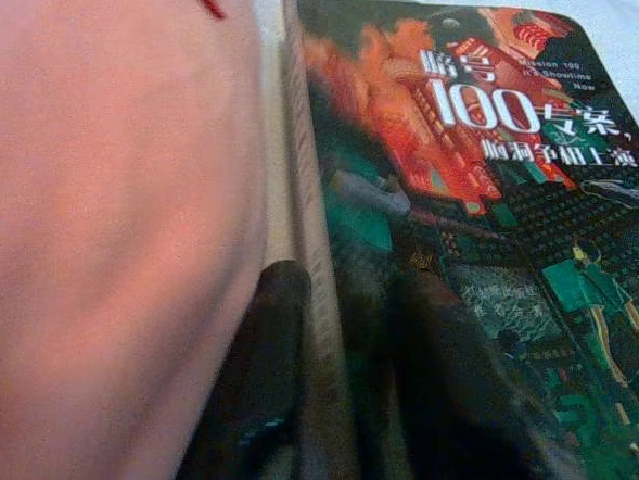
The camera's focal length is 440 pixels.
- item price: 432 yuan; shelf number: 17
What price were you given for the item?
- 432 yuan
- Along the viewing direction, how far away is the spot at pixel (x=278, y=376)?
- It's 6.4 centimetres away.
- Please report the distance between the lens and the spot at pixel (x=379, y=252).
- That's 10.8 centimetres.
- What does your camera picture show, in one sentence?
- It shows my dark gripper fingers over the edge of a colourful illustrated book or magazine with Chinese text, next to a blurry pink surface.
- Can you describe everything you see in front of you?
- A dark book or magazine with a red, orange and green illustrated cover and white Chinese lettering lies on the right, and the number 100 stands out in its title. A blurry pink surface fills the left side, very close to the camera. Two dark gripper fingers reach up from the bottom, and a bit of white surface shows at the top.
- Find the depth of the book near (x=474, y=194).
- About 12.5 centimetres from the camera.
